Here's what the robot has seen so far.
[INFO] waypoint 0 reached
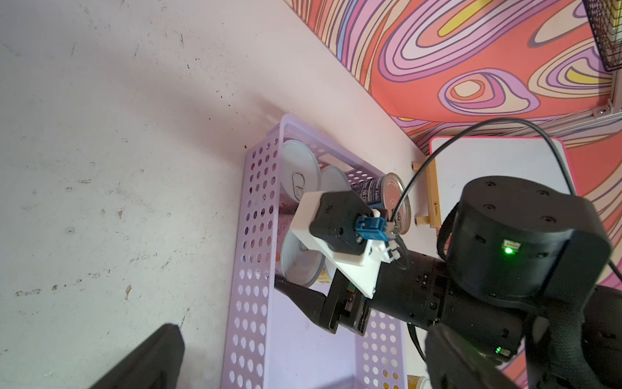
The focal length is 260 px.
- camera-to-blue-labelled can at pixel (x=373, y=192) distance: 0.36 m
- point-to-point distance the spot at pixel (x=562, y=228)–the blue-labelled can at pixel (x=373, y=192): 0.22 m
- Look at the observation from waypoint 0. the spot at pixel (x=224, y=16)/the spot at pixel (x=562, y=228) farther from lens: The spot at pixel (x=224, y=16)
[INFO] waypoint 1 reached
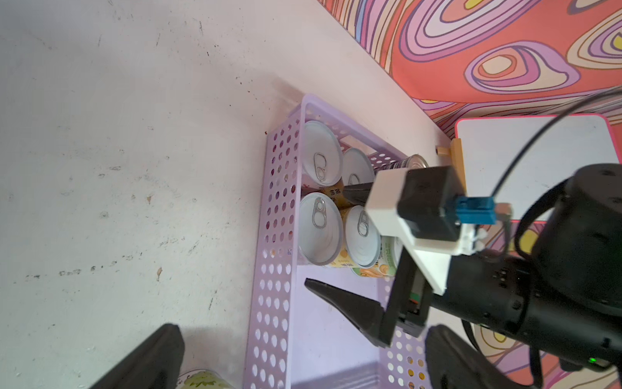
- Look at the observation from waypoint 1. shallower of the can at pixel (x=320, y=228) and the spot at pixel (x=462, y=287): The spot at pixel (x=462, y=287)
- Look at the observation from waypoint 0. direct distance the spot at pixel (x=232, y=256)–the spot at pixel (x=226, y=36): 0.27 m
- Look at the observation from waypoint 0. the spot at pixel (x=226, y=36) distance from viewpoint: 0.34 m
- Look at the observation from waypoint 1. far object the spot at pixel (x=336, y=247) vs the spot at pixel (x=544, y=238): The spot at pixel (x=336, y=247)
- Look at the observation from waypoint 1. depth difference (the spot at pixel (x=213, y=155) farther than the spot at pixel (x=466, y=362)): 0.20 m
